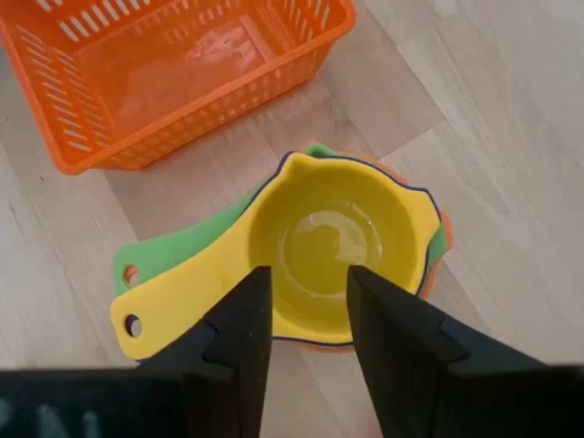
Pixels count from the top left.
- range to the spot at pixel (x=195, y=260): 16 centimetres
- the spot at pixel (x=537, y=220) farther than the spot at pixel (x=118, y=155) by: 4 centimetres
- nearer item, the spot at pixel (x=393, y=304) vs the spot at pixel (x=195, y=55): The spot at pixel (x=393, y=304)
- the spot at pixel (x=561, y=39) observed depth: 24 centimetres
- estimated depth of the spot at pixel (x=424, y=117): 23 centimetres
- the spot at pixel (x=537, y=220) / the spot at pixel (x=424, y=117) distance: 8 centimetres
